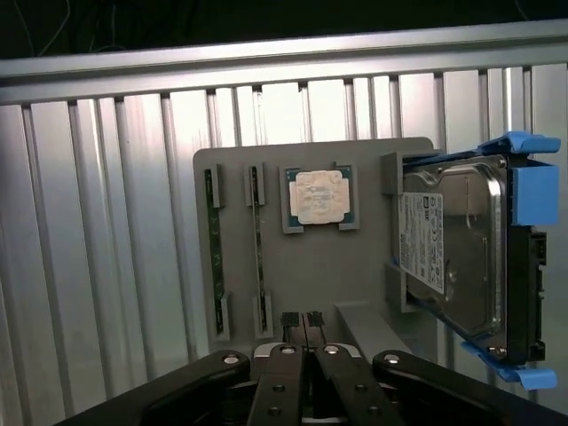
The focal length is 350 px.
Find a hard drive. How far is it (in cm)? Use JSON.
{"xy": [472, 264], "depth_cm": 17.9}
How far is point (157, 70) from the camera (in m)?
0.300
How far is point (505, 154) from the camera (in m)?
0.157
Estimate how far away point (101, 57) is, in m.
0.295
